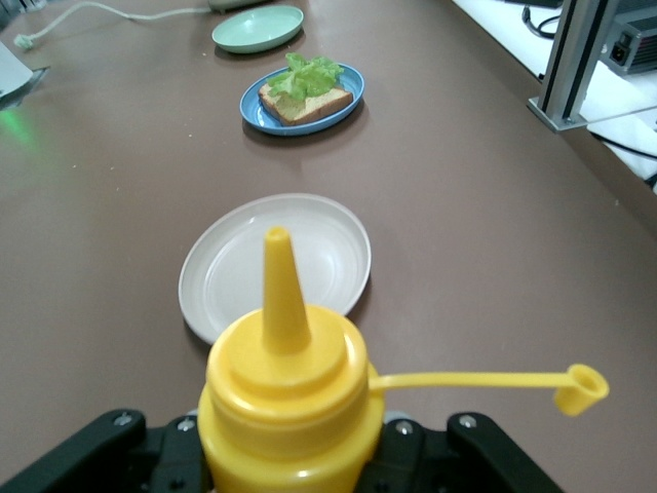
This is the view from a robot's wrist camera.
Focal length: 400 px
Prompt: Estimate depth: the surface at (433, 234).
Response: I'd say 427 mm.

Prompt: Determine the distance from the surface at (175, 431) to the surface at (433, 234).
Response: Roughly 356 mm.

Prompt: Which is at less depth: the surface at (141, 169) or the surface at (262, 466)?
Response: the surface at (262, 466)

Prompt: Find the distance between the surface at (474, 131) and the surface at (262, 466).
Response: About 529 mm, straight-line.

Prompt: When you look at this photo, can you tell me which of the two, the surface at (187, 157) or the surface at (226, 462), is positioned farther away from the camera that took it?
Response: The surface at (187, 157) is further away.

